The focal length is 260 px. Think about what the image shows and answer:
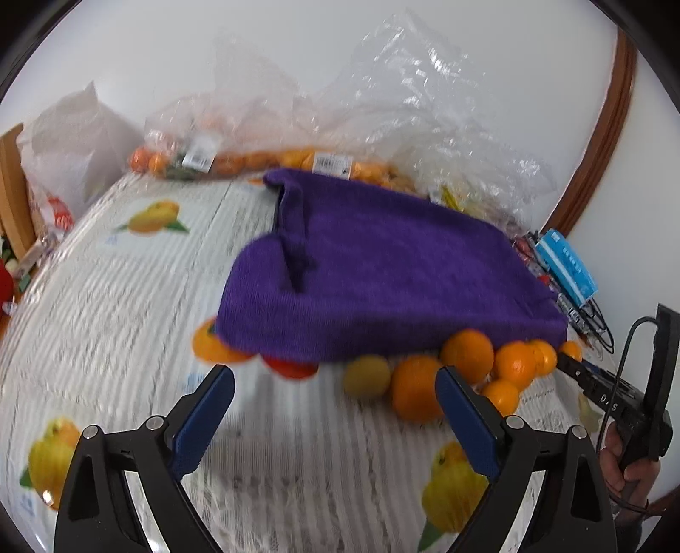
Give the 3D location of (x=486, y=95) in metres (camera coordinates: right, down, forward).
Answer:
(0.288, -0.381, 0.326)

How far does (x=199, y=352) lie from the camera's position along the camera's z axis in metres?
0.14

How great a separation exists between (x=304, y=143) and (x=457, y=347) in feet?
0.77

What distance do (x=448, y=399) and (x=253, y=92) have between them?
30.7 cm

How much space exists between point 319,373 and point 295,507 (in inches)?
3.25

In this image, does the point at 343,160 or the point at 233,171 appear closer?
the point at 233,171

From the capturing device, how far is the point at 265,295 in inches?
5.46

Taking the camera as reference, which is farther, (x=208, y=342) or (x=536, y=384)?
(x=536, y=384)

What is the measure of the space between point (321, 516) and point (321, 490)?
0.01 metres

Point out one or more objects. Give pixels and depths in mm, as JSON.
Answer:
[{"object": "purple towel", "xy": [383, 268], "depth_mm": 240}]

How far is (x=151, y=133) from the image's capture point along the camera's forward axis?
0.709 ft

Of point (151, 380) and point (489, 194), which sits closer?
point (151, 380)

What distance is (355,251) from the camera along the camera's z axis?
0.25m

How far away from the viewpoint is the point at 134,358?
0.12 metres

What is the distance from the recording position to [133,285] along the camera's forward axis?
154mm

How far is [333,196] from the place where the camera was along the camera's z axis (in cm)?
29.1

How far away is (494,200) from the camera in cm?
32.4

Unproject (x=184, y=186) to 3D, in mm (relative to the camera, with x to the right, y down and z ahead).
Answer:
(-185, -134, 261)
